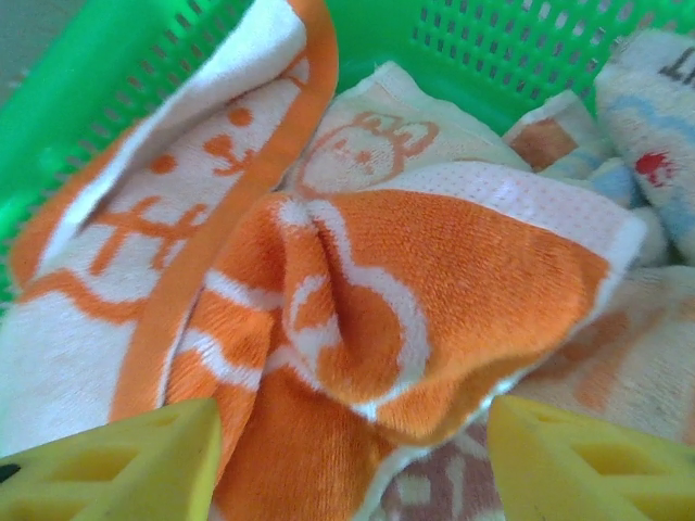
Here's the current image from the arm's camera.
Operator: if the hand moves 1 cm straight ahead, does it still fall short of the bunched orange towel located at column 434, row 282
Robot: Yes.
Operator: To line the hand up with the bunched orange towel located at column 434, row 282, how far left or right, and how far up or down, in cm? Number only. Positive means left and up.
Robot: (-2.1, 1.8)
